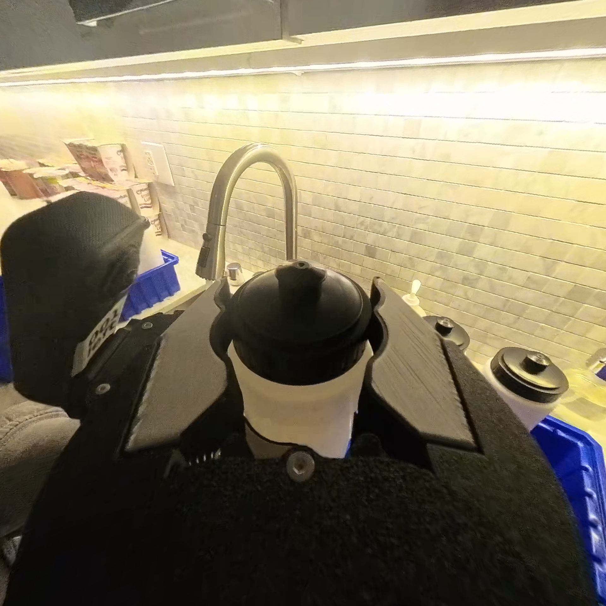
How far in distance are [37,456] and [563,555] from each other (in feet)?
0.920

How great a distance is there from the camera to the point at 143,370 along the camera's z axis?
7.8cm

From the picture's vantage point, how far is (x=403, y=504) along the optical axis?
0.153 feet

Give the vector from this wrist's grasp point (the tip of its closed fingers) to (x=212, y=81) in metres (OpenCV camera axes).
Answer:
(-0.197, -0.470, 0.402)

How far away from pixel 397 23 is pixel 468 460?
18.4cm

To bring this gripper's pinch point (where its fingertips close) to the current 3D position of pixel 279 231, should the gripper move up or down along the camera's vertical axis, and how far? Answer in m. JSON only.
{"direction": "up", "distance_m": 0.174}

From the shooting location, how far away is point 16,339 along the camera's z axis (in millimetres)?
97

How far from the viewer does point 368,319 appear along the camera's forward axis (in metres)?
0.109

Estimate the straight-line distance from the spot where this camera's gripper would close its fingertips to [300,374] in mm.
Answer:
68

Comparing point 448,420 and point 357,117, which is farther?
point 357,117

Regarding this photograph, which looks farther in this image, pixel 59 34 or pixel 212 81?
pixel 212 81

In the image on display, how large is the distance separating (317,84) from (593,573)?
713 millimetres

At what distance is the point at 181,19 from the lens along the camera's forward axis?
0.175 m

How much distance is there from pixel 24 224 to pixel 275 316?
8.2 centimetres

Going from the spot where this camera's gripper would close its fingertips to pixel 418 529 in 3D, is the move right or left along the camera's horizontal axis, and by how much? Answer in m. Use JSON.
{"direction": "right", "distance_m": 0.020}

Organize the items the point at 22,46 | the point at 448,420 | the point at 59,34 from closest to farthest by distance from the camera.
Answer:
the point at 448,420
the point at 59,34
the point at 22,46

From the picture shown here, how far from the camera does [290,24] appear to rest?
0.146 metres

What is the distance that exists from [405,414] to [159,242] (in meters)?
1.117

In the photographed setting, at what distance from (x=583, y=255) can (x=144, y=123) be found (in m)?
1.060

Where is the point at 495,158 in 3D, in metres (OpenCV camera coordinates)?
(0.277, -0.208, 0.366)

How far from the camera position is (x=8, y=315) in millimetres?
89

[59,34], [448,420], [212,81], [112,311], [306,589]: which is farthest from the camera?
[212,81]

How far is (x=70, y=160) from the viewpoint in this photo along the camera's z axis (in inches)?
45.66

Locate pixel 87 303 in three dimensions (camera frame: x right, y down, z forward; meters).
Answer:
(-0.079, 0.000, 0.093)

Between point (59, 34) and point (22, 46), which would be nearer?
point (59, 34)

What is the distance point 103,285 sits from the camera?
0.094 m

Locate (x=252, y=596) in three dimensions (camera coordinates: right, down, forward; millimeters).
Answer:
(-7, 43, 37)
